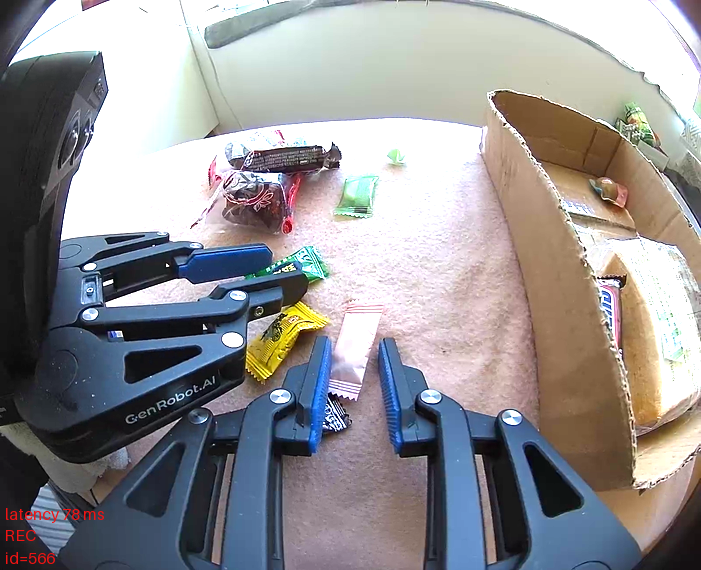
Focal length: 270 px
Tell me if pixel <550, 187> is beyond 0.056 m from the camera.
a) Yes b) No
a)
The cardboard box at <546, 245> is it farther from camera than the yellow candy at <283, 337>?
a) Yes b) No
b)
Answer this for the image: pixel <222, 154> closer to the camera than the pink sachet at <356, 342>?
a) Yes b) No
b)
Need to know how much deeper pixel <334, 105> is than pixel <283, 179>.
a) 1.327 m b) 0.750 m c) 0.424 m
c)
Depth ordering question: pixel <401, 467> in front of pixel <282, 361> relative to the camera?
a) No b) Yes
b)
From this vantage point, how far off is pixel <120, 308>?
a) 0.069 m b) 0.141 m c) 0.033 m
a)
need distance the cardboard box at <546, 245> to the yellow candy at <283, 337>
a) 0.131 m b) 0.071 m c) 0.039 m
a)
